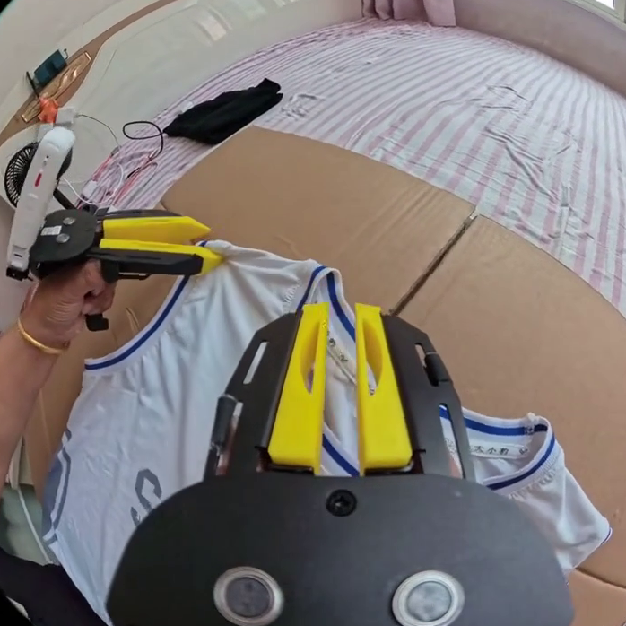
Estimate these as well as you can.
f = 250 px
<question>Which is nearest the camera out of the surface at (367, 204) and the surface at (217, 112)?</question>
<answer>surface at (367, 204)</answer>
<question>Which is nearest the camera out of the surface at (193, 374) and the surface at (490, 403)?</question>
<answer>surface at (490, 403)</answer>
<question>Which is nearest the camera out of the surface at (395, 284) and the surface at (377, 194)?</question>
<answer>surface at (395, 284)</answer>
